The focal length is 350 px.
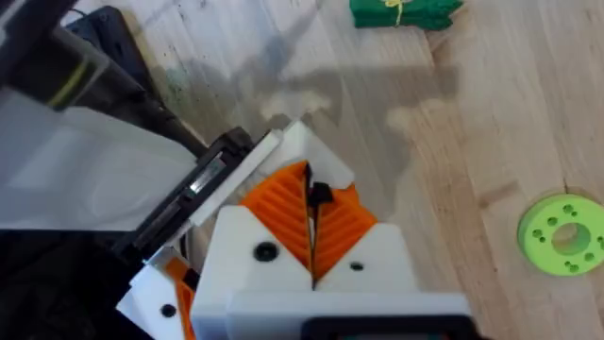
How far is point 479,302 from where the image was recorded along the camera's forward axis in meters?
0.41

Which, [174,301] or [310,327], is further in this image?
[174,301]

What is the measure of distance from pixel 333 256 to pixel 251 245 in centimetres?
3.6

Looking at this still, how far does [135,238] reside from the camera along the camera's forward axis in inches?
7.98

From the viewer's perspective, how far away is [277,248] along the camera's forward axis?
0.14 meters

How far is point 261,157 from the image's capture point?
0.660 ft

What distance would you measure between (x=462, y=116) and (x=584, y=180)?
147 mm

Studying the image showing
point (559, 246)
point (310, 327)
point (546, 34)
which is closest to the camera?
point (310, 327)

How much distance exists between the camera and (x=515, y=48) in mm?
342

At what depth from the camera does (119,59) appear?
373 mm

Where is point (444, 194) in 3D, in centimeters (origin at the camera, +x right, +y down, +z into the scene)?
(15.3, 3.3, 38.2)

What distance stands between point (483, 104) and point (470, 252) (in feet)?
0.55

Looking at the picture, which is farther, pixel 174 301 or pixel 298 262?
pixel 174 301

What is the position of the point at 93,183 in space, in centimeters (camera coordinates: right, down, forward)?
(-9.3, 0.8, 15.2)

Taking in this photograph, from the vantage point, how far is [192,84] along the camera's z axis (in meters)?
0.38

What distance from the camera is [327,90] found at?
368 mm

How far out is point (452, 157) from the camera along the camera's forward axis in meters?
0.37

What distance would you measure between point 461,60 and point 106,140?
0.33 metres

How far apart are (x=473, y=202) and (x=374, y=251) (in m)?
0.28

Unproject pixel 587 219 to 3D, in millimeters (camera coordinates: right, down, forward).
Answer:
(289, 57, 354)

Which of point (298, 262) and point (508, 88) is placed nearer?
point (298, 262)

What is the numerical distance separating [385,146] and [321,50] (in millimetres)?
123

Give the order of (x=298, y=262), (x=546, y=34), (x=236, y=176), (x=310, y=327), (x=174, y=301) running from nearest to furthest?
(x=310, y=327) < (x=298, y=262) < (x=236, y=176) < (x=174, y=301) < (x=546, y=34)
